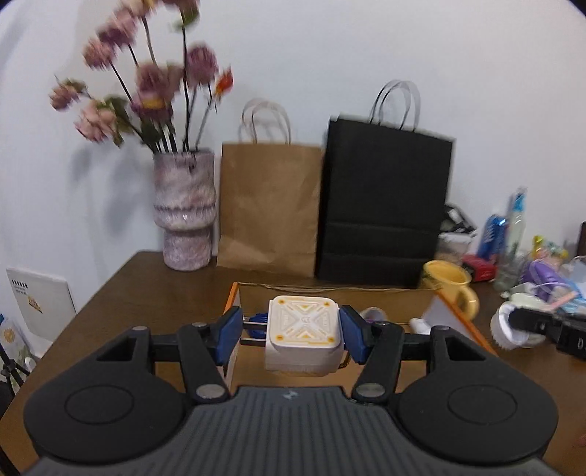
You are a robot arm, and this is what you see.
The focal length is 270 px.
Q: For someone looking through this camera's viewfinder, is the cup on their left or right?
A: right
Q: When the cup is dragged toward the photo's centre, which side of it leads, right or left?
A: left
